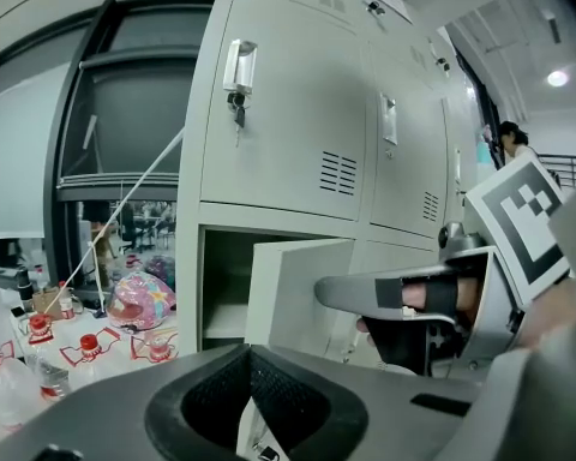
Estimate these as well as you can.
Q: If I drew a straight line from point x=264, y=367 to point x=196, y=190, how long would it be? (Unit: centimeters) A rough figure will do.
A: It comes to 22 centimeters.
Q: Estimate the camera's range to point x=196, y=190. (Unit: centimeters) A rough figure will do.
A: 22 centimeters.
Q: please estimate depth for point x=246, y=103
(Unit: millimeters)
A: Its depth is about 231 millimeters.
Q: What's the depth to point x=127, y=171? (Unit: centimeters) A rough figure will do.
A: I'd say 77 centimeters.
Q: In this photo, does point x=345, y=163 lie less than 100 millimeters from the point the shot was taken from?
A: No
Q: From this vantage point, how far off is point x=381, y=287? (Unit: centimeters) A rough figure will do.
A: That's 11 centimeters.
